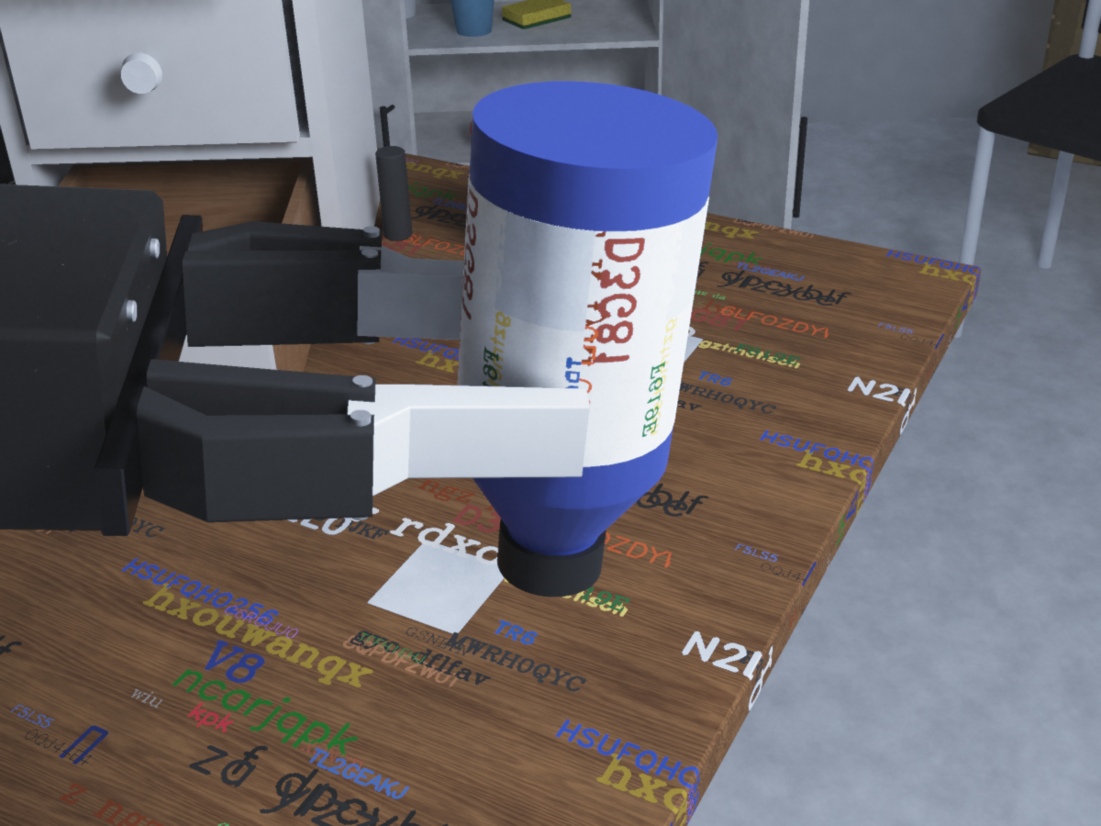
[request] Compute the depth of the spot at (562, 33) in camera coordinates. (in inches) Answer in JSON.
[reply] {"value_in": 91.8}
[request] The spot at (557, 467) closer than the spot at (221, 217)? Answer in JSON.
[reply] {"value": true}
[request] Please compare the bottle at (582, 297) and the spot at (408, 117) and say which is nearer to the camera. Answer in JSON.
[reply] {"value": "bottle at (582, 297)"}
